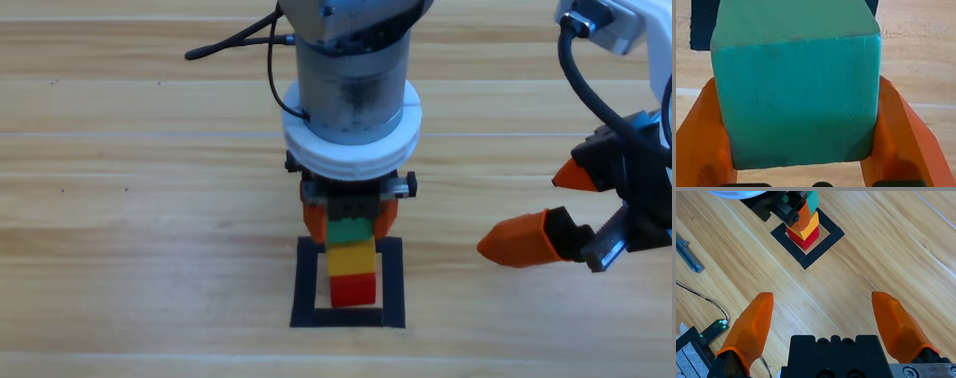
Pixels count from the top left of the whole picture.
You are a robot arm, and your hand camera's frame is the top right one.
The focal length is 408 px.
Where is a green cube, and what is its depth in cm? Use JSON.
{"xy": [797, 72], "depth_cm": 10.0}
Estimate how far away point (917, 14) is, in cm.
22.5
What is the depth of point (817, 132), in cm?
11.0
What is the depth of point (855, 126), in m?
0.109
